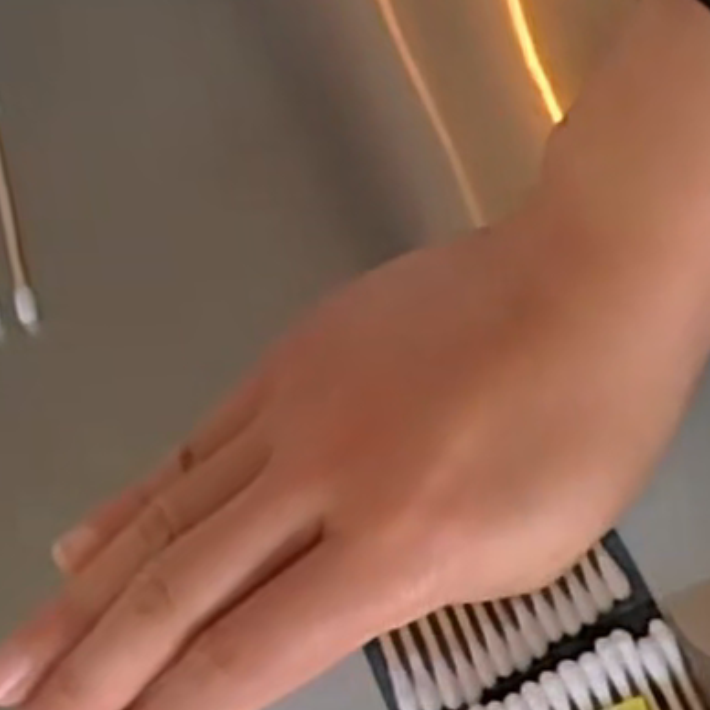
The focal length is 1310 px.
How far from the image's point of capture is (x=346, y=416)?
263 millimetres

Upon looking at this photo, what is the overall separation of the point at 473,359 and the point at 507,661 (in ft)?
0.22

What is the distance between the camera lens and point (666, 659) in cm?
26.7

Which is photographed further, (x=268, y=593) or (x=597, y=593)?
(x=597, y=593)

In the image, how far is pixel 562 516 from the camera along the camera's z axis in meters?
0.26

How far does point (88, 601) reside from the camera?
0.27 m

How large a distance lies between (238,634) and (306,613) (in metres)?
0.01

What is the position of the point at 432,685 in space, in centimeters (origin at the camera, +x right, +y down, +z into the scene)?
(1.6, 7.0, 27.5)

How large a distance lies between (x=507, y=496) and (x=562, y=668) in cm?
4.3

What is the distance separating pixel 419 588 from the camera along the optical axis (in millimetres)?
248

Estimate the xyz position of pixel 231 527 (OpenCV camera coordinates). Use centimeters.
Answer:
(-2.4, 3.4, 25.9)

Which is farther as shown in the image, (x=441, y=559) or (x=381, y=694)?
(x=381, y=694)

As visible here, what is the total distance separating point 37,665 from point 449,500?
9.2cm

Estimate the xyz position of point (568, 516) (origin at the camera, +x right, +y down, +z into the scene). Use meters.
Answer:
(0.042, 0.032, 0.258)

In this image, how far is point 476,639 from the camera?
10.96 inches

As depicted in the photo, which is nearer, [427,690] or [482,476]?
[482,476]

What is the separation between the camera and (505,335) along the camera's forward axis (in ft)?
0.85

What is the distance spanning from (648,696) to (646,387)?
64 millimetres

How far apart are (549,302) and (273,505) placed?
68 millimetres

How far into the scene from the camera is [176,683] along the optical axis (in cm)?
25.4

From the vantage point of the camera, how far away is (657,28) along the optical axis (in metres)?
0.26
